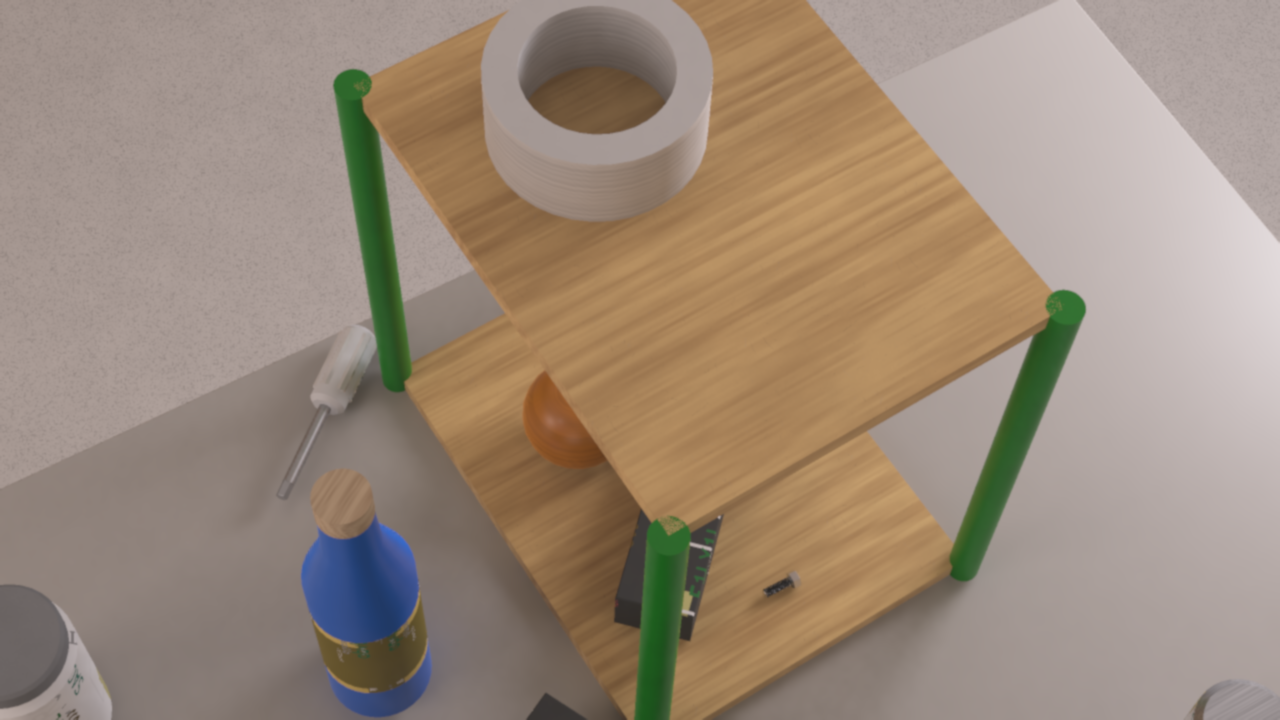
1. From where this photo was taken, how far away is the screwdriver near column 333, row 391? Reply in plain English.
About 1.28 meters.
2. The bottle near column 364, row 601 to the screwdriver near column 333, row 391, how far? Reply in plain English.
I get 0.24 meters.
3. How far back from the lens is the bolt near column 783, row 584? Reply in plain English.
Looks like 1.23 meters.
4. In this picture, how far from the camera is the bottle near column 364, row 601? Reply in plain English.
It's roughly 1.07 meters from the lens.
